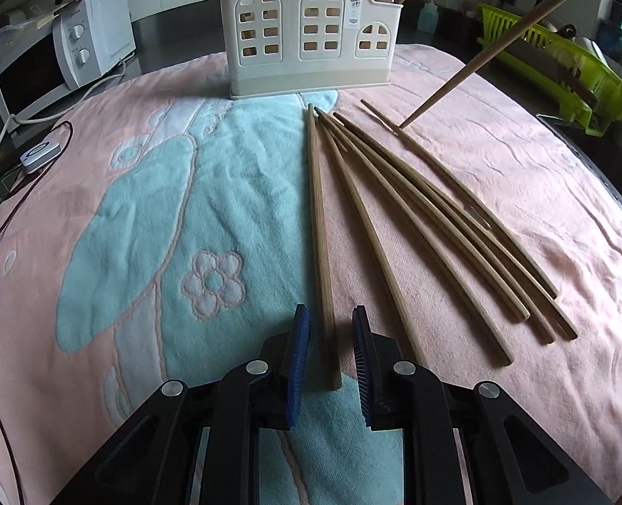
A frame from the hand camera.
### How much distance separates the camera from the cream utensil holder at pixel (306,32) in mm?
215 millimeters.

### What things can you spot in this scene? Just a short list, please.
Wooden sticks, white basket, patterned cloth, green rack, cables, gripper

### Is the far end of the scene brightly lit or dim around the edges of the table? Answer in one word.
Dim

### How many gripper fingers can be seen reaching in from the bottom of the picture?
Two gripper fingers can be seen.

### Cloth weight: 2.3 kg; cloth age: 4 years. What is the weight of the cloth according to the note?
The cloth weighs 2.3 kg.

